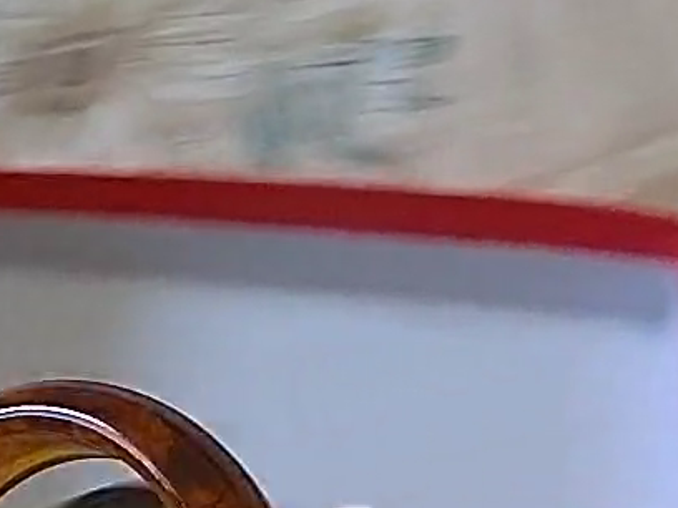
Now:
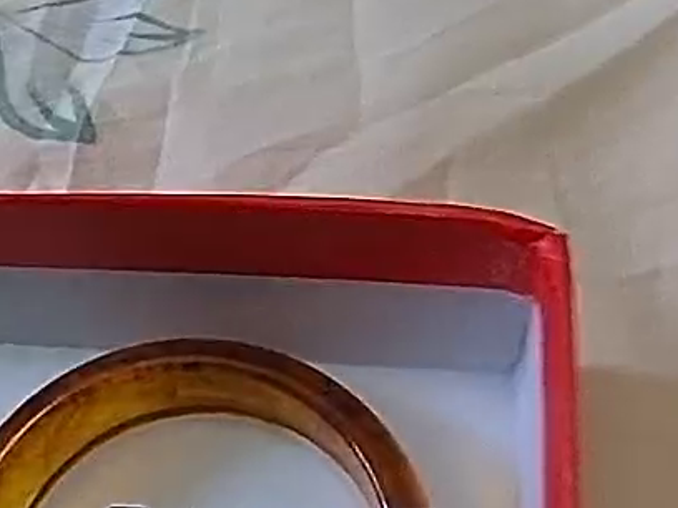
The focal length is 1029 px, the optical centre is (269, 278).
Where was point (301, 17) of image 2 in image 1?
[515, 96]
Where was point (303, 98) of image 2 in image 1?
[524, 153]
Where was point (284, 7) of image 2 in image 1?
[503, 88]
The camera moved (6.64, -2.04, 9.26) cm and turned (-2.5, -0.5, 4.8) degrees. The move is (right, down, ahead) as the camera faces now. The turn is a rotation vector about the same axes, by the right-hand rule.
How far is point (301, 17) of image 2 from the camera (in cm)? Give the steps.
Match in image 1: (515, 96)
Lens distortion: too large to triangulate
Depth ≈ 21.3 cm
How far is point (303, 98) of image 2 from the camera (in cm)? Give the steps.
Match in image 1: (524, 153)
Lens distortion: too large to triangulate
Depth ≈ 19.7 cm
